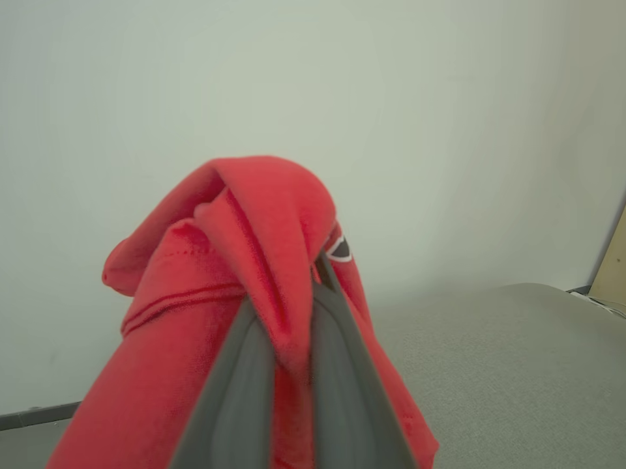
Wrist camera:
**Question:** Compute the depth difference, point 615,195 minus point 286,139.
**Answer:** 29.5 centimetres

**Question:** How far is point 35,390 located from point 617,183?
**Answer:** 169.5 centimetres

**Question:** Looking at this photo, what's the depth of point 596,165?
**Answer:** 98.9 centimetres

**Question:** Range to point 617,183?
**Answer:** 100.0 centimetres

